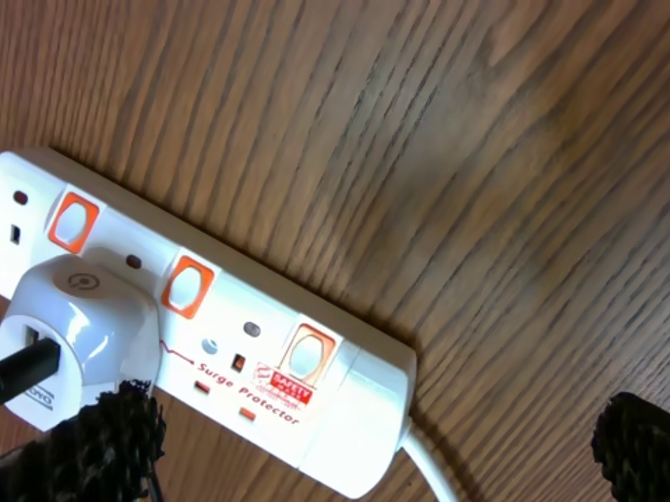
<question>Moving the orange switch located at [78, 211] toward the white switch located at [304, 360]: is that a move to the left or to the right in this view?</question>
<answer>right</answer>
<question>The white switch located at [304, 360] doesn't move. Which direction in the frame, up or down, does the orange switch located at [78, 211] have to travel to reach it?</question>
<answer>down</answer>
